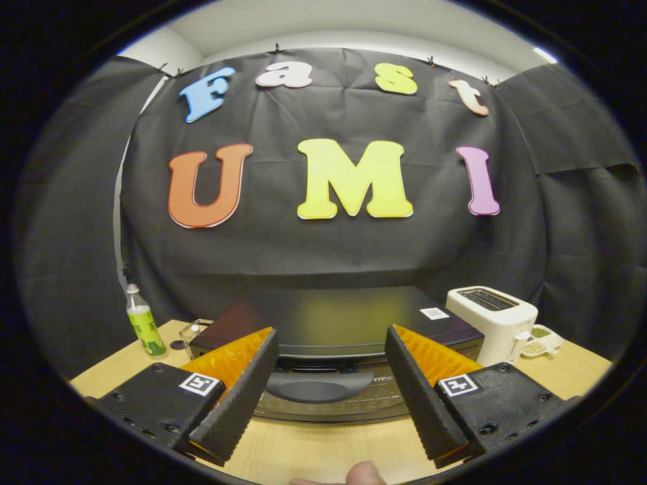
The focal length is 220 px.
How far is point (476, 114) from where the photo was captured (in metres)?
0.635

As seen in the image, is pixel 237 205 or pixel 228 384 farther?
pixel 237 205

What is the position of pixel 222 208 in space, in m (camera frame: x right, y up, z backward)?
(-0.301, 0.116, -0.589)

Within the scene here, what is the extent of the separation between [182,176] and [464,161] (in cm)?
99.4

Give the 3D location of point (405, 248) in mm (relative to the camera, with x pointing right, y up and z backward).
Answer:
(238, -19, -600)

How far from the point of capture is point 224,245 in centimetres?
58.5

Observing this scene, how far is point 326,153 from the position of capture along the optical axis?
62.3 centimetres

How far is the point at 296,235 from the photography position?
60.0 centimetres

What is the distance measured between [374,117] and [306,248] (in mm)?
585

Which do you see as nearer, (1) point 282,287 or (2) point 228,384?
(2) point 228,384

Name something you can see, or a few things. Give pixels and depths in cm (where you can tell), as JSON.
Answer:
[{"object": "dark toaster oven", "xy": [336, 323], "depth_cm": 25.1}, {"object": "white toaster", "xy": [491, 317], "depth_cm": 24.6}, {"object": "pale wood-grain bench", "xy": [316, 451]}]

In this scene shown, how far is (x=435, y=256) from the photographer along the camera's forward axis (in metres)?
0.599

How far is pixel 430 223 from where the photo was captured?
60.4cm

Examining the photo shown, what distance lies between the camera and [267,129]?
0.613 meters

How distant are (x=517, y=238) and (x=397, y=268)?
59.2 cm

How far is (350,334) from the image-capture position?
0.220 metres

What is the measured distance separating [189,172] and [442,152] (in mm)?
879

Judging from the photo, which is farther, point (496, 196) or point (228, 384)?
point (496, 196)
